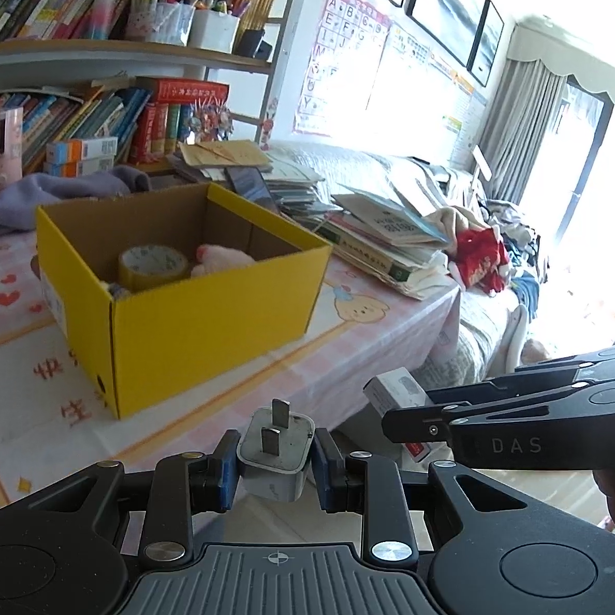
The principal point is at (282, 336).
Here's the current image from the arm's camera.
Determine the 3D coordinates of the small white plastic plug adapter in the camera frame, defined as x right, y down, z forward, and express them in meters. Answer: (-0.002, 0.039, 0.128)
